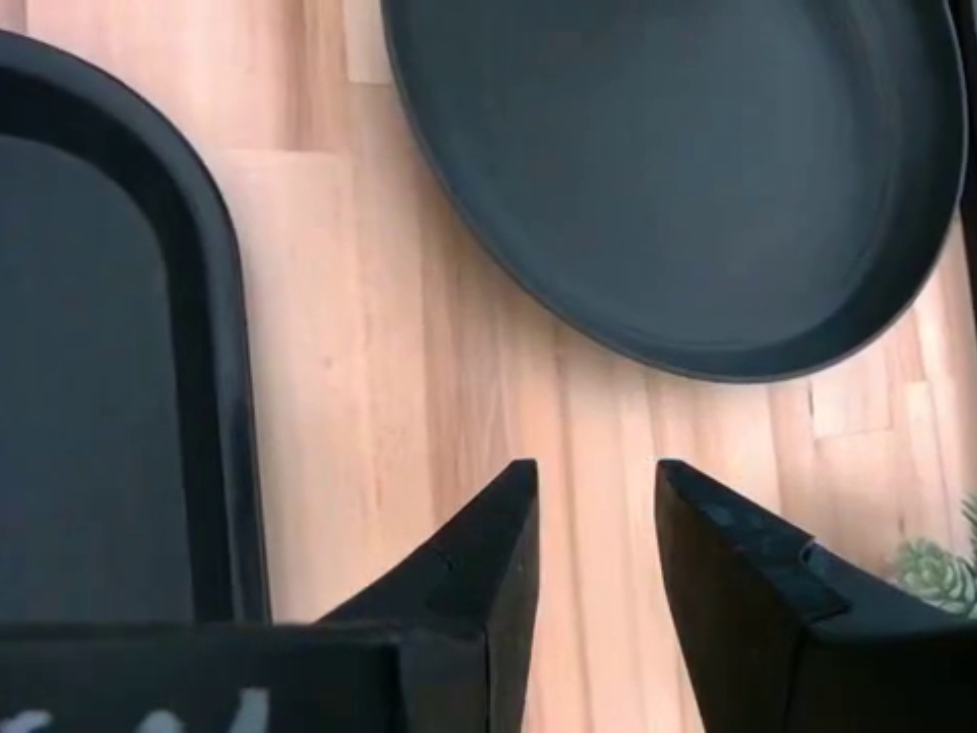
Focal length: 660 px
can u tell if the tray at [80, 518] is left or right of gripper
=> left
The tray at [80, 518]: how far in front of the fingers, along the direction the hand points? Measure in cm.
=> 6.6
What is the up/down distance the TCP must travel in the tool frame to align with the tray at [80, 518]? Measure in cm.
=> 5.1 down
